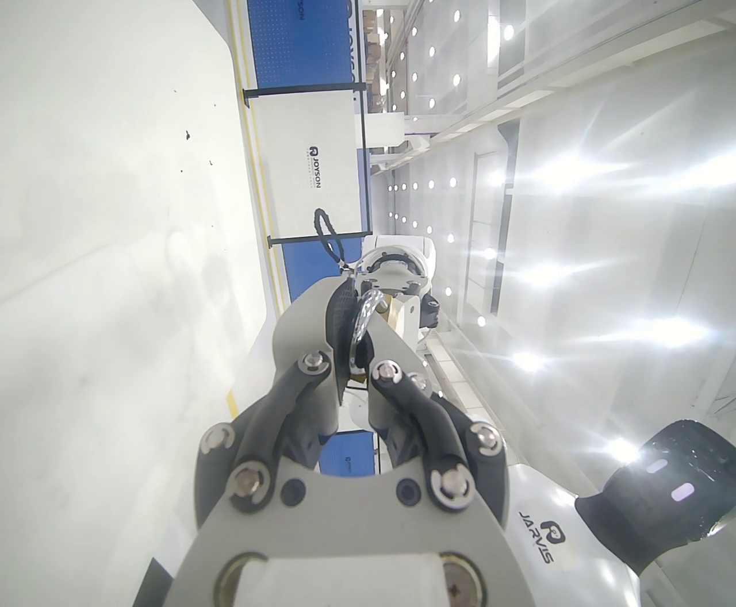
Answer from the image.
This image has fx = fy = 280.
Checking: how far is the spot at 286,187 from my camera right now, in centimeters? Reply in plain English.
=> The estimated depth of the spot at 286,187 from the camera is 298 centimeters.
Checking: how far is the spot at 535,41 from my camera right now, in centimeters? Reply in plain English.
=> The estimated depth of the spot at 535,41 from the camera is 305 centimeters.
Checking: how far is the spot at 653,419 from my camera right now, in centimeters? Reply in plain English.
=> The estimated depth of the spot at 653,419 from the camera is 245 centimeters.
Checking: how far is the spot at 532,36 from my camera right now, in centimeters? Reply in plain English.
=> The estimated depth of the spot at 532,36 from the camera is 305 centimeters.
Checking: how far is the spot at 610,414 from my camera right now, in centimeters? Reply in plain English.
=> The estimated depth of the spot at 610,414 from the camera is 289 centimeters.
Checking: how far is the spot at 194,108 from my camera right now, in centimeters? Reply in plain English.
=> The estimated depth of the spot at 194,108 from the camera is 38 centimeters.
